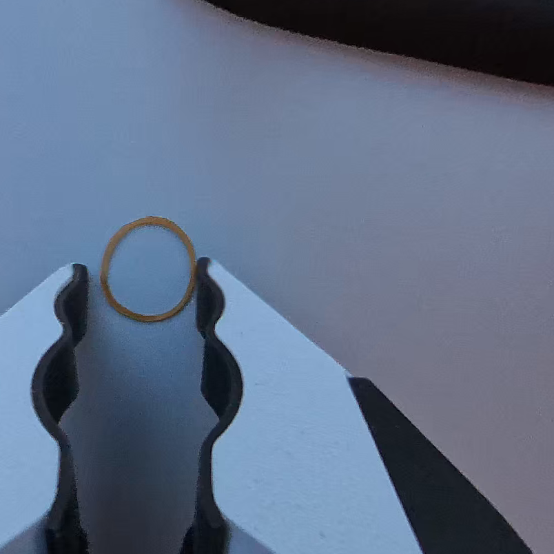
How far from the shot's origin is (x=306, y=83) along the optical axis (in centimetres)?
17.0

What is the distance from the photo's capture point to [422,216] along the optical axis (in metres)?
0.17

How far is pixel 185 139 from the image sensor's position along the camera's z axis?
0.16m

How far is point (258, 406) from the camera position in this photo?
0.09m

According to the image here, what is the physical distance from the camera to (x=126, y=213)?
0.501ft

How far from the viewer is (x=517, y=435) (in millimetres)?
167

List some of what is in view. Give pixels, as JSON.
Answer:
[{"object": "small orange rubber ring", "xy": [149, 220]}]
